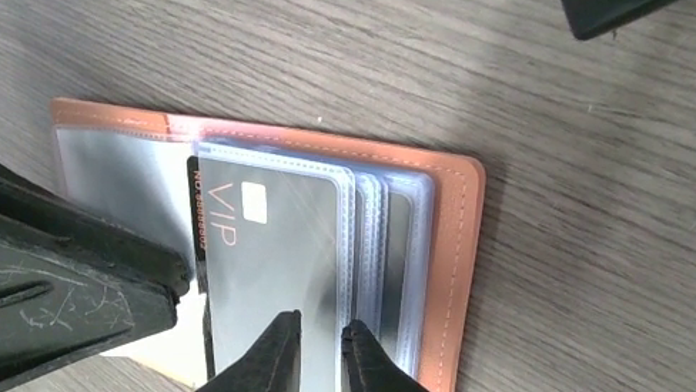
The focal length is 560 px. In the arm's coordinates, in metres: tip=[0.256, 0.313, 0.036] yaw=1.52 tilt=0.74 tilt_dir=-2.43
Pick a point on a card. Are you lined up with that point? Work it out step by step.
Card: pixel (277, 240)
Going straight down, the gripper lands at: (356, 301)
Error right in the picture ≈ -0.020 m
Error up in the picture ≈ 0.018 m
Picture right, in the arm's axes = (cos(yaw), sin(yaw)) = (cos(1.52), sin(1.52)) = (0.051, 0.999)
Picture up, in the arm's axes = (-sin(yaw), cos(yaw)) = (-0.999, 0.051)
Move = error right · picture right + error up · picture up = -0.020 · (0.051, 0.999) + 0.018 · (-0.999, 0.051) = (-0.019, -0.019) m
Target = tip + move = (0.256, 0.313) + (-0.019, -0.019) = (0.237, 0.294) m
Distance to move = √((-0.019)² + (-0.019)²) = 0.027 m
Lined up (within 0.02 m)? 0.027 ≥ 0.02, so no
